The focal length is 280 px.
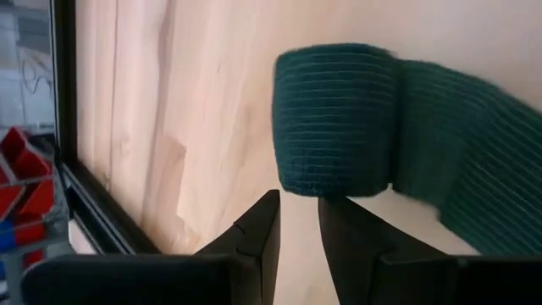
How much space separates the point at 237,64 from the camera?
166 millimetres

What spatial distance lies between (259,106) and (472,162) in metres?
0.11

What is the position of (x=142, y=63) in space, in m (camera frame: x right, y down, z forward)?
(-0.110, -0.077, 0.229)

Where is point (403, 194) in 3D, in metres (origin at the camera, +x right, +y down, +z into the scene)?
(0.052, 0.016, 0.108)

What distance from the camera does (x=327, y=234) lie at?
0.09 m

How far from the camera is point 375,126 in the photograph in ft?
0.31

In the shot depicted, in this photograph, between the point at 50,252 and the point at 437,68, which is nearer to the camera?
the point at 437,68

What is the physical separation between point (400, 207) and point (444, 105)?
49mm

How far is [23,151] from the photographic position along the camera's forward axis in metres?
2.50

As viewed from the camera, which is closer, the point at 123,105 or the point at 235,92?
the point at 235,92

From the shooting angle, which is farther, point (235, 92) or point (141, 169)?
point (141, 169)

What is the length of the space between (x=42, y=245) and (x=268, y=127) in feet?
10.17

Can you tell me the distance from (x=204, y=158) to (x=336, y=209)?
0.14m

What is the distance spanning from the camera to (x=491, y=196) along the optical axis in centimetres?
9.0

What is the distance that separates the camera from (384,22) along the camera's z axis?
0.372 feet

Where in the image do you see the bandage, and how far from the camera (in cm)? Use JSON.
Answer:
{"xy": [340, 119], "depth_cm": 9.2}

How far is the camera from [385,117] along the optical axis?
0.317ft

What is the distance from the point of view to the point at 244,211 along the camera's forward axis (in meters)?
0.18
